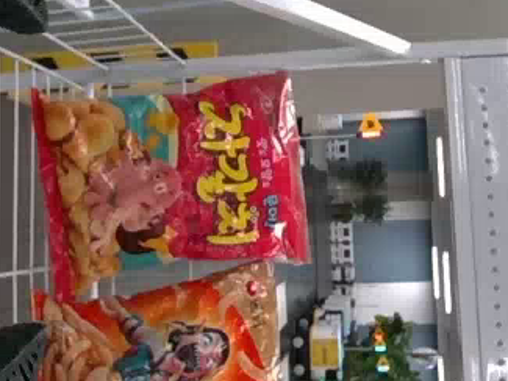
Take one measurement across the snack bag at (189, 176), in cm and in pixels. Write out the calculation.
True span: about 21.5 cm
Opposite edges: (46, 195), (299, 163)
Span in the image = sqrt((299 - 46)^2 + (195 - 163)^2) = 255 px
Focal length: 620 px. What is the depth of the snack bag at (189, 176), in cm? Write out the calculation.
Distance from the camera = focal length * true span / span in the image = 620 * 21.5 / 255 = 52.3 cm
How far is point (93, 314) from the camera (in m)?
0.498
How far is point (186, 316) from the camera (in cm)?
51.1
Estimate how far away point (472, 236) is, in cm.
54.3
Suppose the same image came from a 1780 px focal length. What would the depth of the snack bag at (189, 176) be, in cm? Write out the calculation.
Distance from the camera = focal length * true span / span in the image = 1780 * 21.5 / 255 = 150.1 cm
